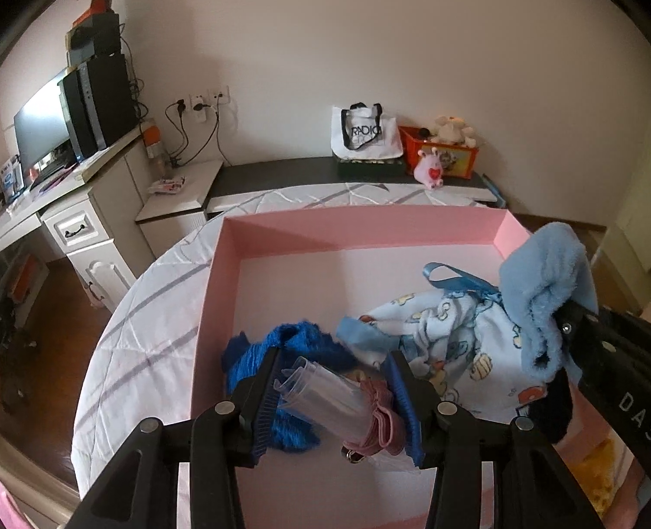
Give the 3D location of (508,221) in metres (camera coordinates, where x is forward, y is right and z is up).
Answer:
(0.253, 0.204, 0.053)

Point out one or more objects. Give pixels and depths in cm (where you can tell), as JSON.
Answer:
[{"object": "white tote bag", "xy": [363, 132], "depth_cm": 105.5}, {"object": "blue ribbon", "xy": [462, 282]}, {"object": "orange toy box", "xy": [445, 152], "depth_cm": 107.1}, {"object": "monitor", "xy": [41, 122]}, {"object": "pink plush", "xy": [430, 170], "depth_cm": 103.2}, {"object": "dark bench", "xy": [289, 171], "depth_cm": 115.0}]

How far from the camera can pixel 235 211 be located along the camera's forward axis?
1.069 ft

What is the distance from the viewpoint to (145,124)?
90.3 centimetres

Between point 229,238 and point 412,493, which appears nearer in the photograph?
point 412,493

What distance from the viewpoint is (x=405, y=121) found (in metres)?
1.17

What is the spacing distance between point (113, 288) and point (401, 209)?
120.2 centimetres

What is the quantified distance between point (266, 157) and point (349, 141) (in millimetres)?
407

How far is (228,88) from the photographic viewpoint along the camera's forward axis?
95.1 cm

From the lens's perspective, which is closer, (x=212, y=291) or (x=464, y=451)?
(x=464, y=451)

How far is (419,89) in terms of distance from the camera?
3.445ft

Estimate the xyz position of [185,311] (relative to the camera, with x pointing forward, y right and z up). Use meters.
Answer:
(0.221, -0.128, -0.040)

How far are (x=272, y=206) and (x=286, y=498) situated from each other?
30.4 centimetres

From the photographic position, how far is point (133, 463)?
4.4 cm

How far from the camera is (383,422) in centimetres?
8.1

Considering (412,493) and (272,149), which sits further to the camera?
(272,149)

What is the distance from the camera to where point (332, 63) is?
94.1 centimetres

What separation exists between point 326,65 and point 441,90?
57.2 cm
